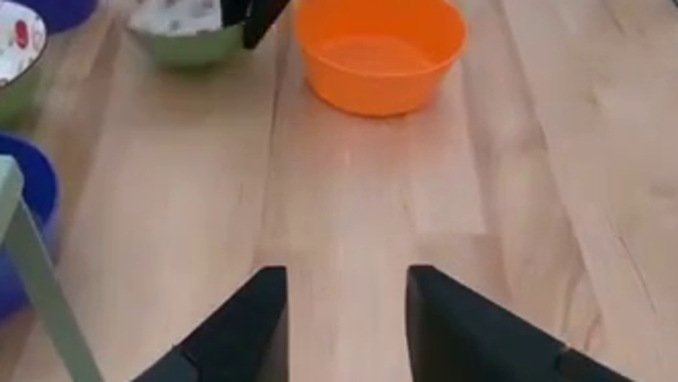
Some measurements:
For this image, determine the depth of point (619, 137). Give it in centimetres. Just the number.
46.3

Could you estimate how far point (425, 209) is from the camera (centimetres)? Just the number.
40.7

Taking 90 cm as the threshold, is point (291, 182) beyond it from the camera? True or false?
false

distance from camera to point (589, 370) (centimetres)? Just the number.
7.1

